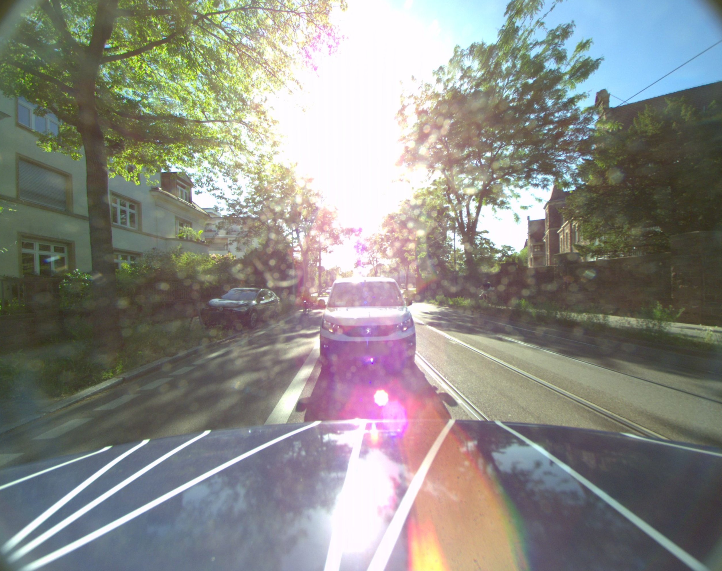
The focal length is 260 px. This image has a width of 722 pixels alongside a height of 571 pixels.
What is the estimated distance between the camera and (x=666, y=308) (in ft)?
27.8

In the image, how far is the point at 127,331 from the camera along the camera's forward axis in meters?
6.54

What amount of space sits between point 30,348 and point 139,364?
4099 millimetres

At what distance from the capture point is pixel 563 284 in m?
12.6

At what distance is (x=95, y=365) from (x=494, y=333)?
10.6 metres

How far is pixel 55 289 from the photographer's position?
7372mm

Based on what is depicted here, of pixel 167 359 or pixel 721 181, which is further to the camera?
pixel 721 181

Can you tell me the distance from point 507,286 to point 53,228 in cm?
2422

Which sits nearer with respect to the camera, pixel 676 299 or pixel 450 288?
pixel 676 299

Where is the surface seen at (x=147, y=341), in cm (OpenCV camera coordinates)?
(-542, 144, 670)

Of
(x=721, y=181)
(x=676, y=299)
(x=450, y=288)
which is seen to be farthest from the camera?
(x=450, y=288)

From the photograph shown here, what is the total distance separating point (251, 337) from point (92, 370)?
4.60m

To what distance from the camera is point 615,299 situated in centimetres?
1014

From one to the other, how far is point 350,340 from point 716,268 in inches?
426

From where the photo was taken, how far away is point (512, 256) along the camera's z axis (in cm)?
7538

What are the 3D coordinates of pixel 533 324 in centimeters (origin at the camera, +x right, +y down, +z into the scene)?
(656, 149, 980)

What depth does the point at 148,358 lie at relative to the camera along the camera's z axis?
5887 mm

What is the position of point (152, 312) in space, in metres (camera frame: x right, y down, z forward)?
(-8.51, 1.12, 10.75)

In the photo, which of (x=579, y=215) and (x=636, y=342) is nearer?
(x=636, y=342)

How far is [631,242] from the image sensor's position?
14.0 m

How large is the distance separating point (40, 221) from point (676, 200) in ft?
88.7

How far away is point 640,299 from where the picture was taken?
9.24 meters

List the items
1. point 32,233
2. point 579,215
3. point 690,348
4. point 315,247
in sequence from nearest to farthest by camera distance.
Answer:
point 690,348, point 32,233, point 579,215, point 315,247
